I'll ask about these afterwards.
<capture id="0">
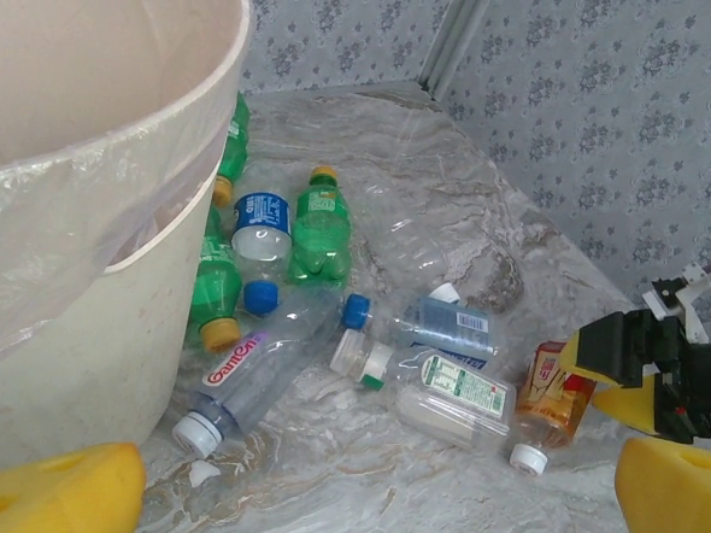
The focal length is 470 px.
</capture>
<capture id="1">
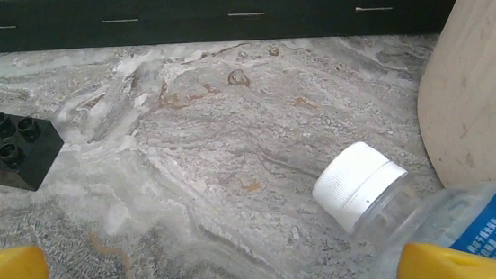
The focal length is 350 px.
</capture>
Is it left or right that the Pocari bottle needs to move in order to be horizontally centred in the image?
left
